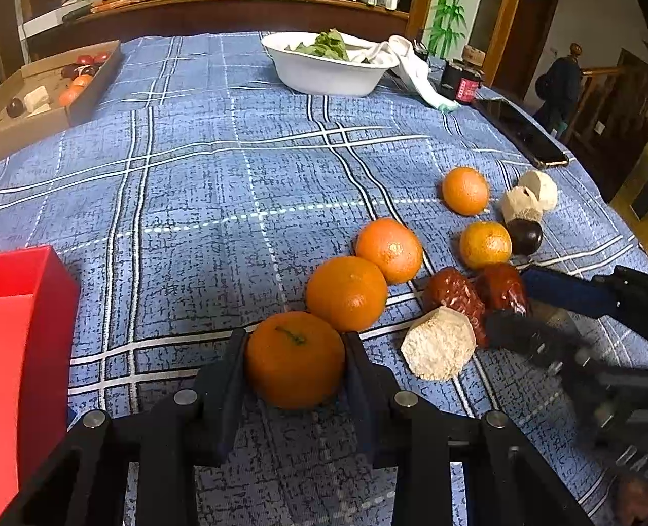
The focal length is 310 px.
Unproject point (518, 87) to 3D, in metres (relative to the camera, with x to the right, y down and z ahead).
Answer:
(2.731, -2.332, 3.147)

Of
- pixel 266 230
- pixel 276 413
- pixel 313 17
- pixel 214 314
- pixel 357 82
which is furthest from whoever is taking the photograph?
pixel 313 17

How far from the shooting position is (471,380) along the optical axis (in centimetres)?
12.9

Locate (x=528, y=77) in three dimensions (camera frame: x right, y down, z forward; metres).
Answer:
(2.862, -2.449, 2.991)

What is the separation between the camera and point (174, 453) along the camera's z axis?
54 mm

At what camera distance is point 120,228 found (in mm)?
147

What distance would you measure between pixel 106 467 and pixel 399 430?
7.3 cm

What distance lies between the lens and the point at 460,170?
194mm

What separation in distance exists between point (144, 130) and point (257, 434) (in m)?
0.24

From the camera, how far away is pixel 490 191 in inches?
9.35

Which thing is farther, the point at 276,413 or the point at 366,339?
the point at 366,339

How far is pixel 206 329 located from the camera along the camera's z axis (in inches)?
4.86

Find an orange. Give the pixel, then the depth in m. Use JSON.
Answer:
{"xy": [295, 360], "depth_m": 0.095}

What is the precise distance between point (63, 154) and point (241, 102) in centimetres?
16.3

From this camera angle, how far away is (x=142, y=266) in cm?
13.5

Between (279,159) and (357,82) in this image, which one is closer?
(279,159)

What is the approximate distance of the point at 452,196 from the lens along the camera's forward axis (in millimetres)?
197

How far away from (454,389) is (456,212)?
12.7 cm
